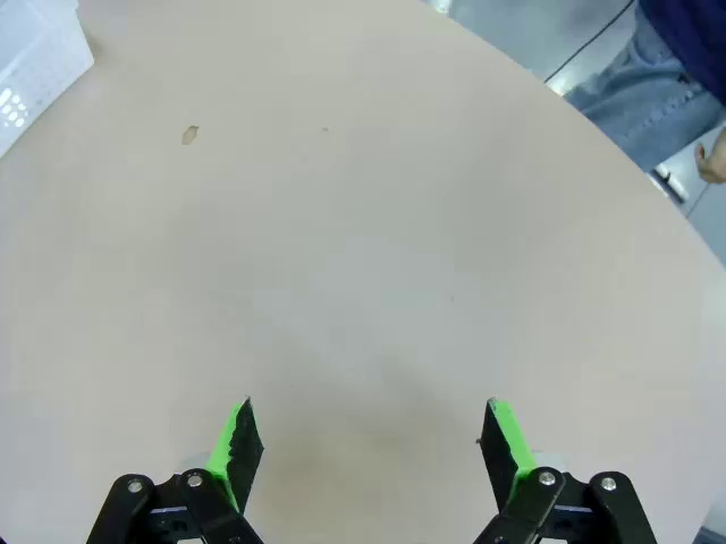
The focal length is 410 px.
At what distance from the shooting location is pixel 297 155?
0.887 ft

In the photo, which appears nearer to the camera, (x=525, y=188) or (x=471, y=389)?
(x=471, y=389)

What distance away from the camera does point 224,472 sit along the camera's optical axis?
96 millimetres

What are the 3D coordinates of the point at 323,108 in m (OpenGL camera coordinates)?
(-0.030, 0.131, -0.280)

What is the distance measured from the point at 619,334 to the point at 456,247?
0.505 feet

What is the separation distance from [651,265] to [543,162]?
0.134m

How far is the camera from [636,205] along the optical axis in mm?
308

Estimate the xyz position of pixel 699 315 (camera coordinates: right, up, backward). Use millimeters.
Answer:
(319, -26, -301)

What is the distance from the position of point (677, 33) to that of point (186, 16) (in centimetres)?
64.1

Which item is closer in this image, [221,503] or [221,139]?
[221,503]

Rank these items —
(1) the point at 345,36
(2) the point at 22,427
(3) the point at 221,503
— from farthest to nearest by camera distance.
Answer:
(1) the point at 345,36
(2) the point at 22,427
(3) the point at 221,503

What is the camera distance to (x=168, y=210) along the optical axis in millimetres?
251

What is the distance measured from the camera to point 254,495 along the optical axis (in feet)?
0.743

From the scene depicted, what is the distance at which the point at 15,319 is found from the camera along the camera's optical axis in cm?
22.1

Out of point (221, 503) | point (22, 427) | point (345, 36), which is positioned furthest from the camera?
point (345, 36)

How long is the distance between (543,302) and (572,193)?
0.097m

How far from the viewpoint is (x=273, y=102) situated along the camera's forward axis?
276mm

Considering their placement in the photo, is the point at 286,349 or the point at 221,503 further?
the point at 286,349

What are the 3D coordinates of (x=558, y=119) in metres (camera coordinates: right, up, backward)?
(0.168, 0.146, -0.311)

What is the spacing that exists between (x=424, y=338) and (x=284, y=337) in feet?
0.289

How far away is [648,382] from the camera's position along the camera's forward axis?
279 mm

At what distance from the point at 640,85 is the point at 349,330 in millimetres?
682

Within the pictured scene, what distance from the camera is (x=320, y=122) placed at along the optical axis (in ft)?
0.910
